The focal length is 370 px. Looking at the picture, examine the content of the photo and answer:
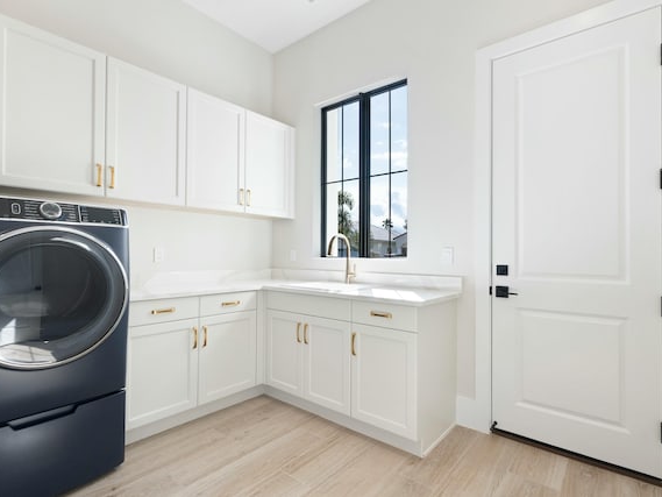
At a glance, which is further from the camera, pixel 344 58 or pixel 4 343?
pixel 344 58

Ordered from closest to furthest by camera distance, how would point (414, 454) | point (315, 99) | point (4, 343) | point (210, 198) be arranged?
point (4, 343) → point (414, 454) → point (210, 198) → point (315, 99)

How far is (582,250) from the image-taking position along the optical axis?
1.96 metres

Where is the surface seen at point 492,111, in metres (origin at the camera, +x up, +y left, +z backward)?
(0.84, -0.99, -2.25)

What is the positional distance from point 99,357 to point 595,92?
9.27ft

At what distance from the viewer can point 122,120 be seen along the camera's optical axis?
2232mm

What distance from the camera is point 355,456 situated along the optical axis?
2.00 m

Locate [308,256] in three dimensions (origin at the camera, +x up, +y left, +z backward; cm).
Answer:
(-7, 20, -327)

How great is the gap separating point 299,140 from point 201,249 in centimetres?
132

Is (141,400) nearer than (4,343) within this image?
No

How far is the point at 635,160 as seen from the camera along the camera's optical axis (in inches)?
71.5

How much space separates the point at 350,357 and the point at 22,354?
160 cm

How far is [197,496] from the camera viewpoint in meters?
1.66

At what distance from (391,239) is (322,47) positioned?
1.79 m

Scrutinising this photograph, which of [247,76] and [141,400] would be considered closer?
[141,400]

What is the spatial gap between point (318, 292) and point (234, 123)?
1512mm

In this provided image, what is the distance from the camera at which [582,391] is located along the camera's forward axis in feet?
6.41

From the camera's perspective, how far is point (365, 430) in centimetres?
222

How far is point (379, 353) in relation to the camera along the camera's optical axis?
2118mm

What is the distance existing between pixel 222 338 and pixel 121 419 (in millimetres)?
770

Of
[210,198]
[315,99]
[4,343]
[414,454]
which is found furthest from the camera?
[315,99]

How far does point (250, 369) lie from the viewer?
2657 millimetres

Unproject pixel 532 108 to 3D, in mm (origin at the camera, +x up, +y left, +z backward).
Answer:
(803, -1157, -2123)
